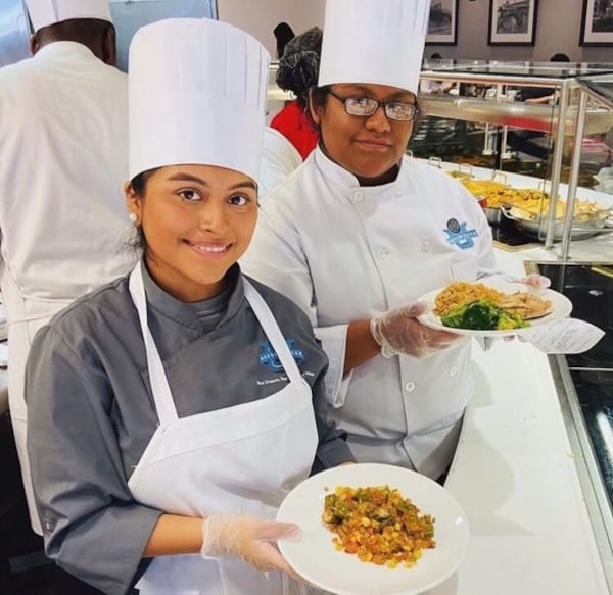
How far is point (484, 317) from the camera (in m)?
1.159
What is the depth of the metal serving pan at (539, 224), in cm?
222.5
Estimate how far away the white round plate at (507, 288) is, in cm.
122.3
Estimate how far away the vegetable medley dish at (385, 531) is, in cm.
87.1
